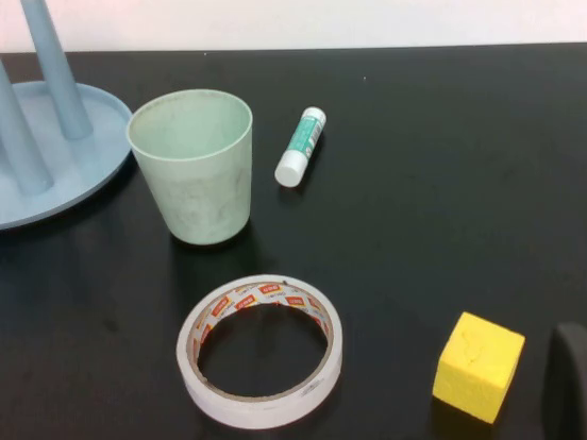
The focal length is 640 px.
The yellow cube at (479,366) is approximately 1.5 inches in width.
